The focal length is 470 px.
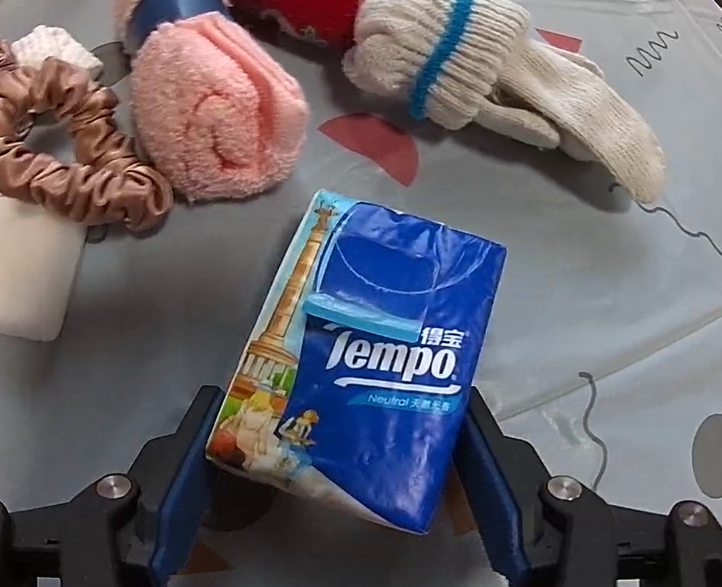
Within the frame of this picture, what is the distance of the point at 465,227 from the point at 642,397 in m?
0.085

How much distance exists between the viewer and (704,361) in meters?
0.142

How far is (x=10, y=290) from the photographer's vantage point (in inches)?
4.52

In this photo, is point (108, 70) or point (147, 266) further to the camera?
point (108, 70)

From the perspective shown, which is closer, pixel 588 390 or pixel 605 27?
pixel 588 390

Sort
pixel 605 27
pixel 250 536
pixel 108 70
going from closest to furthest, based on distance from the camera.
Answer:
pixel 250 536
pixel 108 70
pixel 605 27

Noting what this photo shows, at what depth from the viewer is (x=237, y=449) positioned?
97 millimetres

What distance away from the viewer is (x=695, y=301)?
0.151 m

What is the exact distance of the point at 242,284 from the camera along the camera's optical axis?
139 mm

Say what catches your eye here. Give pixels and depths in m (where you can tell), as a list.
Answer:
- brown scrunchie (66, 163)
- rolled pink towel (211, 102): 0.111 m
- patterned plastic cloth (691, 270): 0.155 m
- blue Tempo tissue pack (386, 347): 0.104 m

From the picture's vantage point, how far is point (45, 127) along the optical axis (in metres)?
0.154

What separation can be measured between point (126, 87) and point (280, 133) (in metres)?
0.092

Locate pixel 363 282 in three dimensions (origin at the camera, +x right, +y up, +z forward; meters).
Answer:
(0.001, 0.003, 0.109)

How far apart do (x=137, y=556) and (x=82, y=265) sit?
0.351 feet

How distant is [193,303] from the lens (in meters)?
0.136

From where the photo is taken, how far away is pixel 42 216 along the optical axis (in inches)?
4.84

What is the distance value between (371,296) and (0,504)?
93 millimetres

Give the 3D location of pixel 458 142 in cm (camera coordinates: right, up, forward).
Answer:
(3.7, 5.5, 16.5)
